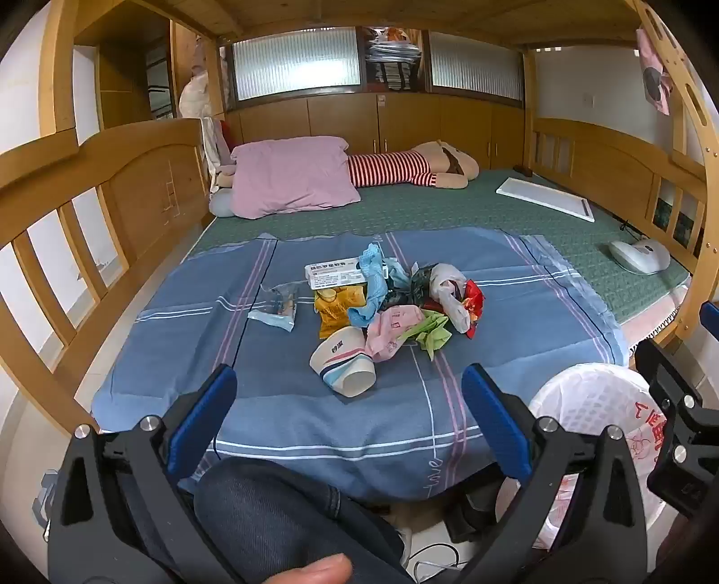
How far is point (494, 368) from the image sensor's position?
0.361m

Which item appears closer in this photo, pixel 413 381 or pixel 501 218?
pixel 413 381

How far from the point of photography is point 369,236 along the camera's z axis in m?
0.746

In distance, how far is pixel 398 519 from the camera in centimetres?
39.9

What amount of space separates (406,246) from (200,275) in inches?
21.36

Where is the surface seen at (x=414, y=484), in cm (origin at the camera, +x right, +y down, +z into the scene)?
(8.9, 26.6, 29.9)

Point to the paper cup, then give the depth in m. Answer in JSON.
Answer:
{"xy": [343, 361], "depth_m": 0.357}

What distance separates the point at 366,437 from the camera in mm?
306

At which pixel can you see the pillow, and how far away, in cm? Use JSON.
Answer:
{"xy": [292, 175], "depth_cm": 98.4}

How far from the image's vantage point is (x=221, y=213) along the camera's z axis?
1005 millimetres

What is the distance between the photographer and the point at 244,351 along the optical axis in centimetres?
43.2

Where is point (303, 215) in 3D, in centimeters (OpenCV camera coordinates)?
(-16.1, -26.1, 94.3)

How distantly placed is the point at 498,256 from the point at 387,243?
292 millimetres

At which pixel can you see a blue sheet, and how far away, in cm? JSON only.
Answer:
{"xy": [314, 418], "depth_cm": 32.6}

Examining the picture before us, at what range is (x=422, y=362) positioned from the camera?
15.44 inches

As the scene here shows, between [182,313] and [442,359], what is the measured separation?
523 millimetres

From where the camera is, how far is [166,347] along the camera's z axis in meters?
0.440

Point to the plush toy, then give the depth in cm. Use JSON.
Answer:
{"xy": [396, 168], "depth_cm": 116.0}

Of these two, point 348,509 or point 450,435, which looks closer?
point 348,509

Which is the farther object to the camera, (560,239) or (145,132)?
(560,239)

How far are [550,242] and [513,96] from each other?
1384 millimetres

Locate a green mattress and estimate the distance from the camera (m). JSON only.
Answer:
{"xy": [449, 207], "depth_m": 0.931}
